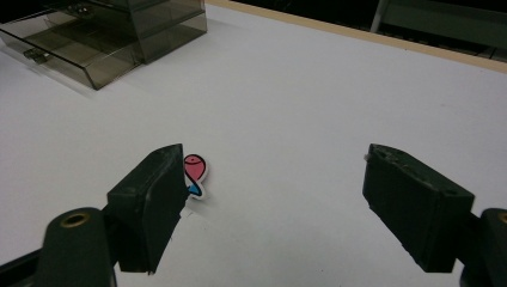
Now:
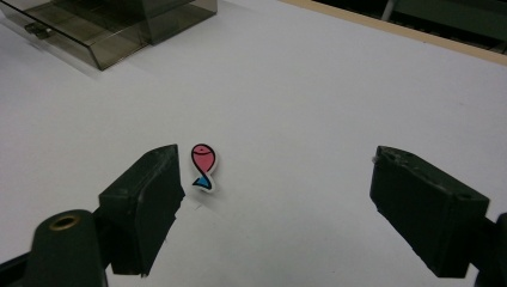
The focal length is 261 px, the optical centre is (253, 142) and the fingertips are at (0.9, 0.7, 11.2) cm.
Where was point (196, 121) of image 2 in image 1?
[188, 133]
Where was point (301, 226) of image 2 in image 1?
[291, 228]
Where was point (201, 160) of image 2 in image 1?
[192, 169]
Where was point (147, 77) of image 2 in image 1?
[140, 94]
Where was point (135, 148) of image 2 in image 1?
[129, 160]
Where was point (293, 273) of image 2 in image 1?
[282, 273]
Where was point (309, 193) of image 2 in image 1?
[298, 195]
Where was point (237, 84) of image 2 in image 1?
[227, 96]
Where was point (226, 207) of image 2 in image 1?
[216, 213]
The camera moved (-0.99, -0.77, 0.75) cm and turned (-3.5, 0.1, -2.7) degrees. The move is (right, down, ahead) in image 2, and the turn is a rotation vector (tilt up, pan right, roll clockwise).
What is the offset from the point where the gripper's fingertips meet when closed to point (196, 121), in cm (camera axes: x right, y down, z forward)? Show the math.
Match in image 1: (188, 133)
Lens distortion: small
With the camera's turn undone = (188, 133) rotated by (3.5, -0.1, 2.7) degrees = (188, 114)
Disparity in x = 188 - 196 = -8 px, too small to triangulate
Estimated depth ~ 24.9 cm
Right of the camera = (x - centre x) * depth / focal length = (196 - 253) * 24.9 / 261 = -5.4 cm
Down from the camera = (y - centre y) * depth / focal length = (121 - 142) * 24.9 / 261 = -2.0 cm
From the fingertips = (right, down, depth) - fingertips = (-5.4, -2.0, 24.9) - (0.9, 0.7, 11.2) = (-6.3, -2.7, 13.7) cm
Is that point where the fingertips would close? no
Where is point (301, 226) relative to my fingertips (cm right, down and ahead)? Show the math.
Match in image 1: (291, 228)
Lens distortion: small
With the camera's turn undone = (291, 228) rotated by (3.5, -0.1, 2.7) degrees = (286, 212)
Disparity in x = 286 - 301 = -15 px
Pixels from centre = 286 - 253 = 33 px
Depth = (focal length * move right - pixels from centre * move ahead) / disparity = (261 * (-0.99) - 33 * 0.75) / (-15) = (-258.39 - 24.75) / (-15) = -283.14 / (-15) = 18.9 cm
Right of the camera = (x - centre x) * depth / focal length = (301 - 253) * 18.9 / 261 = 3.5 cm
Down from the camera = (y - centre y) * depth / focal length = (226 - 142) * 18.9 / 261 = 6.1 cm
From the fingertips = (right, down, depth) - fingertips = (3.5, 6.1, 18.9) - (0.9, 0.7, 11.2) = (2.6, 5.4, 7.7) cm
Is that point where the fingertips would close? no
